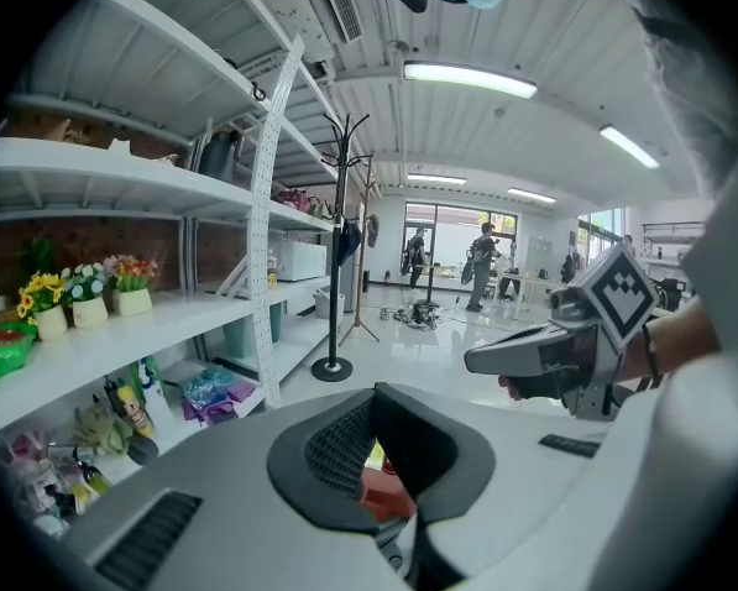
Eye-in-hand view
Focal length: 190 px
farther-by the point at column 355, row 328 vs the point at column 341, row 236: 96 centimeters
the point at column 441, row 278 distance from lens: 514 centimeters
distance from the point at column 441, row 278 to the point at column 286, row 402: 506 centimeters
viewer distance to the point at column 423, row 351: 164 centimeters
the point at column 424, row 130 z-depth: 227 centimeters
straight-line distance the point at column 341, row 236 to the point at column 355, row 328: 121 centimeters
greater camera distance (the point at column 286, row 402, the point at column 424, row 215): the point at column 424, row 215
